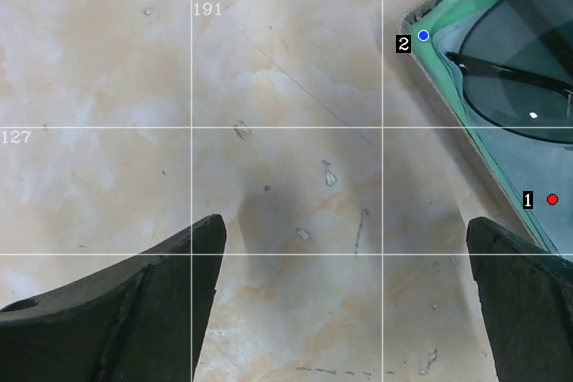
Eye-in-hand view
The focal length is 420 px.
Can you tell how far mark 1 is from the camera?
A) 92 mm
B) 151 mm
B
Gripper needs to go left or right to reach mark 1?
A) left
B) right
B
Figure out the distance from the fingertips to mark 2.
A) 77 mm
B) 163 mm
A
